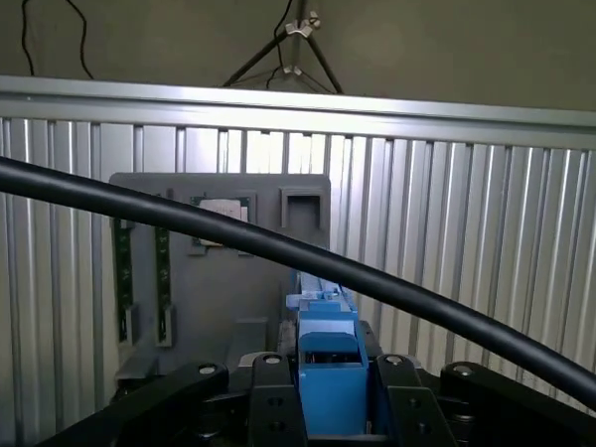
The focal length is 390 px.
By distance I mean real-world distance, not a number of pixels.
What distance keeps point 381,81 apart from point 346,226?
3.308ft

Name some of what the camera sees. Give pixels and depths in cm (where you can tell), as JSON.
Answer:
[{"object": "holder", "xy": [214, 287], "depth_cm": 37.6}, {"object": "disk", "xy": [329, 371], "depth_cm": 10.7}, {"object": "black cable", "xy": [274, 248]}]

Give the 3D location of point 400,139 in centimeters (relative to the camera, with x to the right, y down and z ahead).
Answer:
(10.0, -8.2, 38.4)

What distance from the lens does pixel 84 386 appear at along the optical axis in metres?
0.38

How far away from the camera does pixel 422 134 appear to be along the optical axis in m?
0.39

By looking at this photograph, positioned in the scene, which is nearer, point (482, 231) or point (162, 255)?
point (162, 255)

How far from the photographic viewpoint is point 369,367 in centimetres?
11.1

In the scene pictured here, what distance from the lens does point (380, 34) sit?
1251 mm

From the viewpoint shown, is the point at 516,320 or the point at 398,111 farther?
the point at 516,320

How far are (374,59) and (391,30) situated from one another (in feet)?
0.35

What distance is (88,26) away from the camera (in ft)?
3.84

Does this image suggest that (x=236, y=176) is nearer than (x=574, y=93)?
Yes

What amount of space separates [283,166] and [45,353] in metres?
0.30

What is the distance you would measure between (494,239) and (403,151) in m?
0.13

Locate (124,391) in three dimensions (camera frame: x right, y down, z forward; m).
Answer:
(-0.151, 0.147, 0.333)

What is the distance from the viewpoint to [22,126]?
1.175 ft

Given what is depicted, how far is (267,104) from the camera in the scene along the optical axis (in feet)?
1.22

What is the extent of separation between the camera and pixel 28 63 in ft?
3.80
